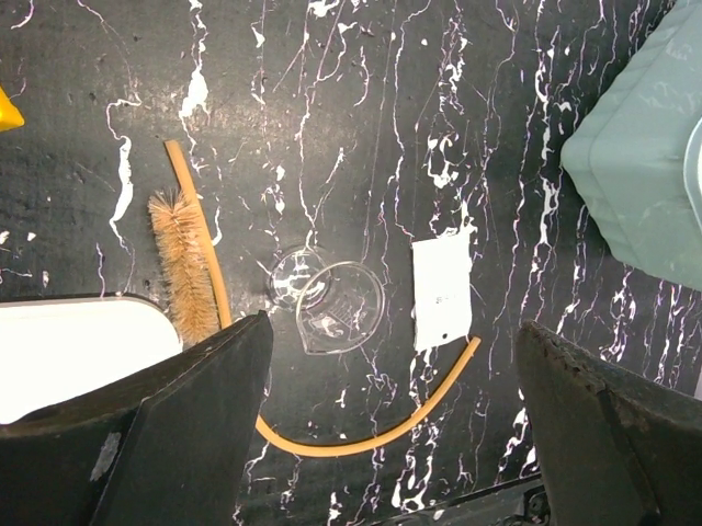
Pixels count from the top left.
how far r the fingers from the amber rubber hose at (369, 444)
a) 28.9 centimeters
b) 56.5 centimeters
a

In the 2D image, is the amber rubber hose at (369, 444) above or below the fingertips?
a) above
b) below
b

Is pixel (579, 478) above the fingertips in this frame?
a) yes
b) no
b

